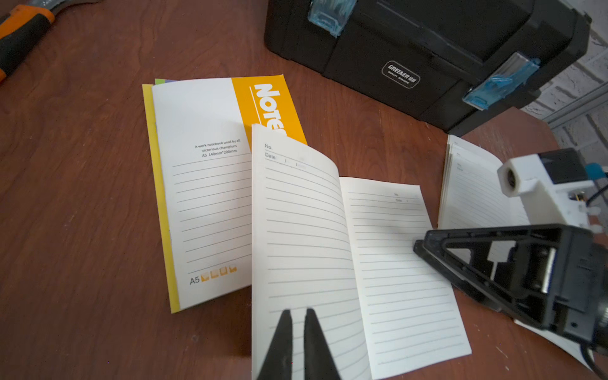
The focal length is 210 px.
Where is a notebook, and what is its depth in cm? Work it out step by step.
Location: (201, 114)
Endpoints: (219, 78), (245, 286)
Span in pixels = √((245 - 219)² + (286 - 78)²) = 210 px
Actual span ≈ 22.9 cm
Distance from the camera = focal length × actual span / span in pixels = 210 × 22.9 / 210 = 22.9 cm
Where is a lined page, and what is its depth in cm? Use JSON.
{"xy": [302, 259], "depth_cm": 16.9}
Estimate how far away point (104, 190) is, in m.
0.19
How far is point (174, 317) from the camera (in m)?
0.17
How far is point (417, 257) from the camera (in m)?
0.27
